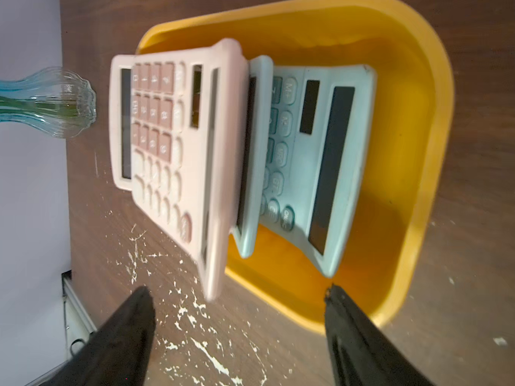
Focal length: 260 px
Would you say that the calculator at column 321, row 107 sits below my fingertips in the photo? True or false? False.
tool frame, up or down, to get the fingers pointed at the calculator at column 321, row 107 The gripper should go up.
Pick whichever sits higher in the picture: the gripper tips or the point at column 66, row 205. The point at column 66, row 205 is higher in the picture.
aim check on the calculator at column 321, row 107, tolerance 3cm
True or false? False.
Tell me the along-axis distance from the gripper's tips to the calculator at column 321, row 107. That'd be 0.089m.
